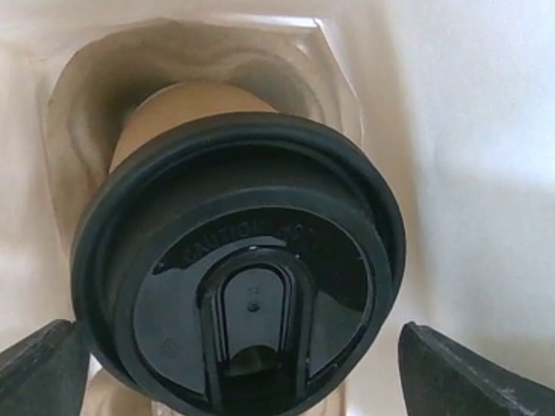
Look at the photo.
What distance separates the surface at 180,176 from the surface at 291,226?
2.6 cm.
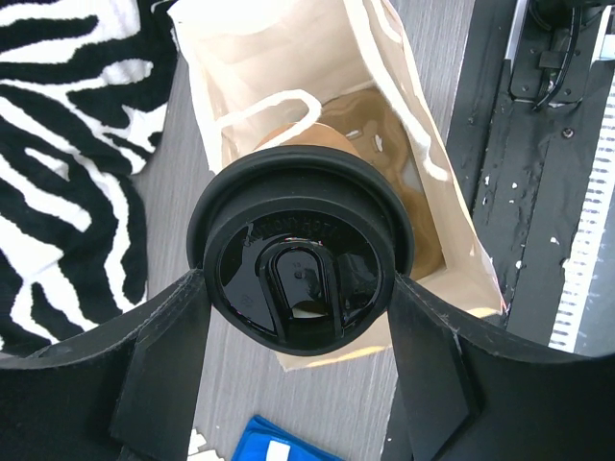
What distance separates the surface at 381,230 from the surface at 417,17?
40.6 cm.
